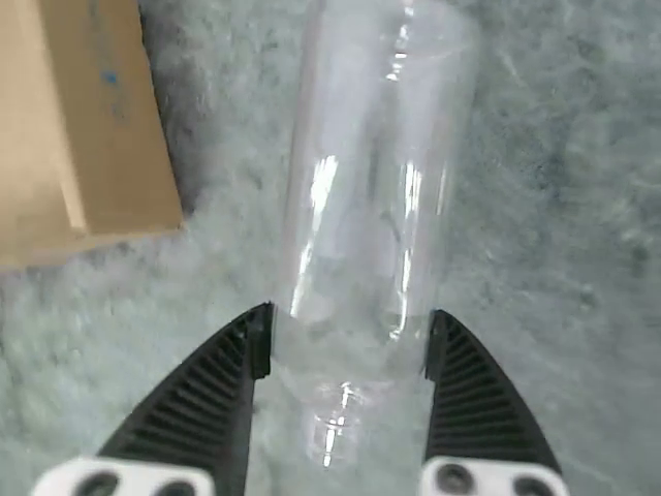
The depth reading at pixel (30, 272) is 19.6 cm.
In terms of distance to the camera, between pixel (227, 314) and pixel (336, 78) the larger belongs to pixel (227, 314).
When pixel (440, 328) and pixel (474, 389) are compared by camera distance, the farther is pixel (440, 328).
